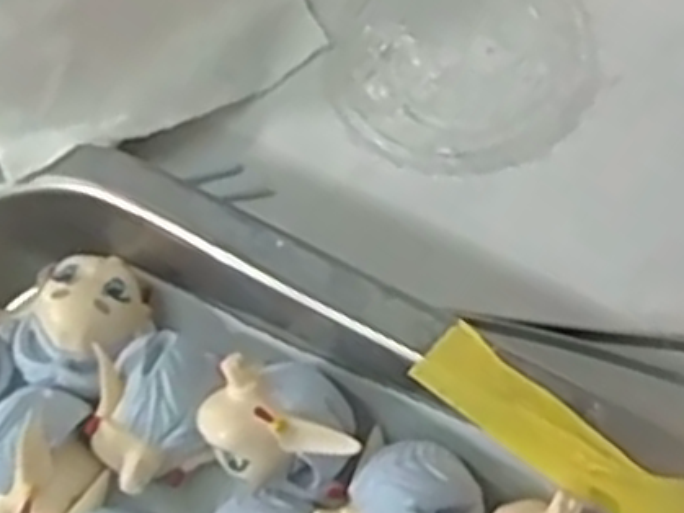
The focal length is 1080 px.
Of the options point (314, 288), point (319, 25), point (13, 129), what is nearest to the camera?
point (314, 288)

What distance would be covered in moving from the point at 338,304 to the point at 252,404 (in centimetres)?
2.5

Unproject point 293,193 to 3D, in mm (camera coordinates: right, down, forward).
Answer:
(-11, -14, 241)

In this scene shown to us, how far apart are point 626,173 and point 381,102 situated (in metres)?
0.06

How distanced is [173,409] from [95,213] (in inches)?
2.19

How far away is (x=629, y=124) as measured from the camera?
0.23 m

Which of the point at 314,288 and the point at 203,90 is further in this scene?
the point at 203,90

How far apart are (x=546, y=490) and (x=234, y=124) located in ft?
0.36

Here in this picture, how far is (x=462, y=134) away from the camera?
0.777 feet

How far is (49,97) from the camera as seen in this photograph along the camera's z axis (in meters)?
0.23

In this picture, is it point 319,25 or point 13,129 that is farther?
point 319,25

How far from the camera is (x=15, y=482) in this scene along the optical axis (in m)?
0.20

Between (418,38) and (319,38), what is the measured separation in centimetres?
2.4

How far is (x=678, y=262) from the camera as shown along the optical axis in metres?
0.22

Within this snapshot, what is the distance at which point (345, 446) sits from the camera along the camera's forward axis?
0.19 m

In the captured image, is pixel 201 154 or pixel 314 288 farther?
pixel 201 154

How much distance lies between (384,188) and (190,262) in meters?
0.04

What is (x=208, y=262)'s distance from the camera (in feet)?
0.77

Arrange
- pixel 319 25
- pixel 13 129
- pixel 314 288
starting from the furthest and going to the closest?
pixel 319 25 → pixel 13 129 → pixel 314 288

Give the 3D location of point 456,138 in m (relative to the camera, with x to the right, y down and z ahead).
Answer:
(0.025, -0.026, 0.237)

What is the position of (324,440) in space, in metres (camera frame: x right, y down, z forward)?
(-0.003, 0.033, 0.194)

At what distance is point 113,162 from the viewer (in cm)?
22.9

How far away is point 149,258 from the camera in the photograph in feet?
0.77
